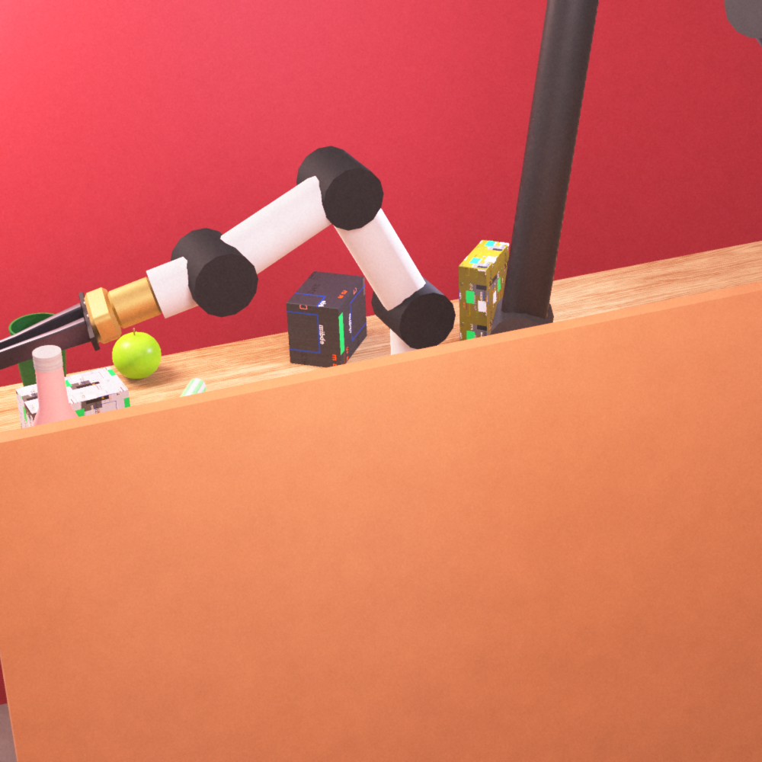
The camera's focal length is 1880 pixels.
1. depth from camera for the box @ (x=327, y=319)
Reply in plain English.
In this image, the depth of the box @ (x=327, y=319) is roughly 2.53 metres.
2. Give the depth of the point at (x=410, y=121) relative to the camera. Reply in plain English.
The camera is separated from the point at (x=410, y=121) by 3.00 metres.
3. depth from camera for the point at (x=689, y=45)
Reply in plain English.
The point at (x=689, y=45) has a depth from the camera of 3.11 metres.
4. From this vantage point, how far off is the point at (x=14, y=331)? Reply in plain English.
The scene depth at the point at (x=14, y=331) is 2.46 metres.
